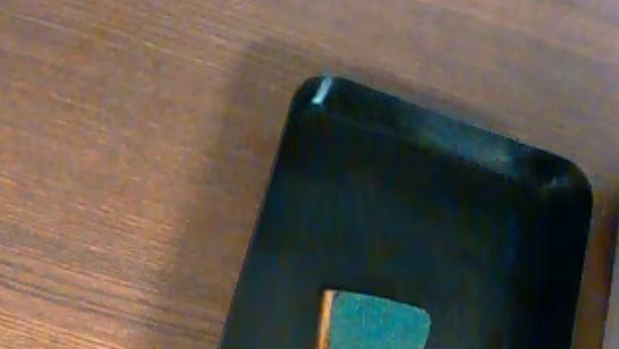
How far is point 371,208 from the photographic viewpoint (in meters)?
0.405

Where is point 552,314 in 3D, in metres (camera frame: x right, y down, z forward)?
(0.143, 0.084, 0.401)

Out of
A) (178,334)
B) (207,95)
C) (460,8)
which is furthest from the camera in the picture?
(460,8)

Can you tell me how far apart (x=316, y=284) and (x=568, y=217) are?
16.3 cm

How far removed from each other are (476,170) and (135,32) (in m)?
0.235

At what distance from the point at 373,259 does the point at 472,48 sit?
0.568ft

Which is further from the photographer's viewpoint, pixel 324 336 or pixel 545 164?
pixel 545 164

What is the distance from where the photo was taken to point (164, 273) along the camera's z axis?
0.356 m

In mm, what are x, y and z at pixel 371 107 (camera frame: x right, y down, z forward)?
(37, -41, 414)

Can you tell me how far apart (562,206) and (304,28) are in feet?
0.650

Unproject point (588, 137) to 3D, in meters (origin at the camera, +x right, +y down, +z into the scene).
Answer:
(0.187, -0.024, 0.474)

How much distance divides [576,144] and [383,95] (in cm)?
15.0

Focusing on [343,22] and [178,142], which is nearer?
[178,142]

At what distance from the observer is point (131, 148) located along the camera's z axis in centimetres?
37.5

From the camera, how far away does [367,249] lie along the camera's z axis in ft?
1.297

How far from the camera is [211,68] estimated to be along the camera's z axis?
410 millimetres

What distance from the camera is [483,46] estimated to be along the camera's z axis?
18.71 inches

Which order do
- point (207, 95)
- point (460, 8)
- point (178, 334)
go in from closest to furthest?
point (178, 334)
point (207, 95)
point (460, 8)

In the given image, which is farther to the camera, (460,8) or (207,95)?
(460,8)

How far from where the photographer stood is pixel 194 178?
0.380 m

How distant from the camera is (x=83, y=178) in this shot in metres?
0.361

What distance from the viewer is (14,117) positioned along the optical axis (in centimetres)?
36.2
